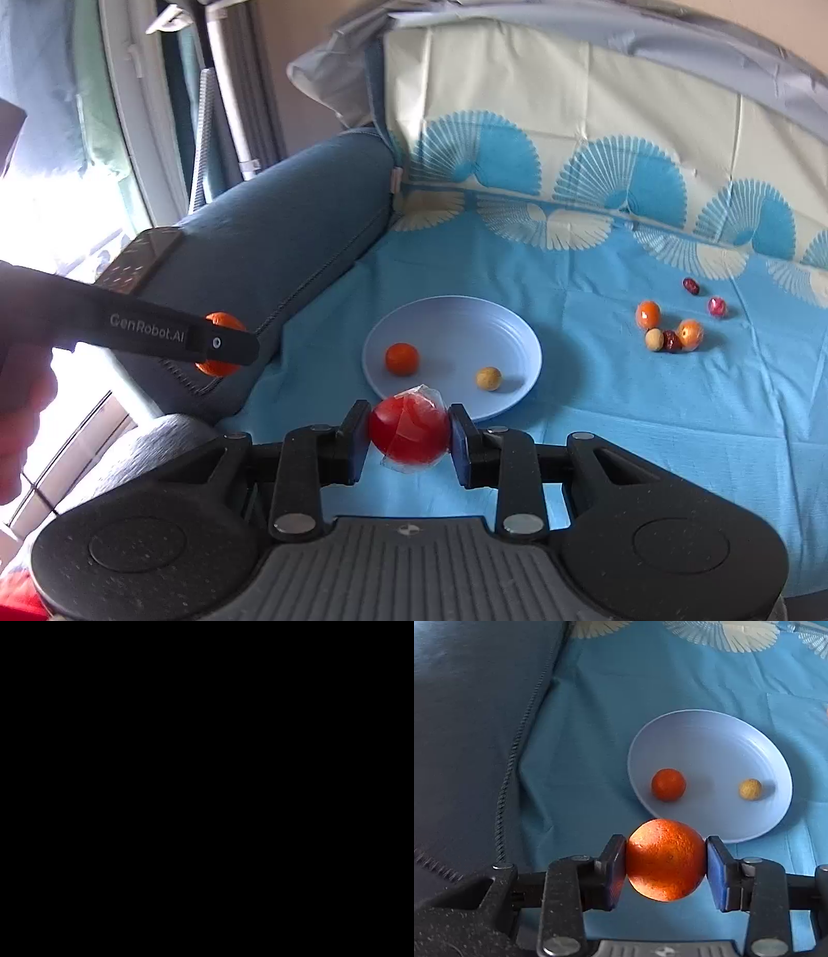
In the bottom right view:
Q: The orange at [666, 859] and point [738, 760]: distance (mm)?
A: 330 millimeters
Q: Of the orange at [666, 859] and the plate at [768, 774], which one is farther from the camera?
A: The plate
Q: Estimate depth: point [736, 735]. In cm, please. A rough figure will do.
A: 44 centimeters
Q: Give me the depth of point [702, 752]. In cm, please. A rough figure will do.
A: 43 centimeters
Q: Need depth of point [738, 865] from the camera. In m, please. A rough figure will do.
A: 0.10 meters
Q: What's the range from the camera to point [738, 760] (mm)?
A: 427 millimeters
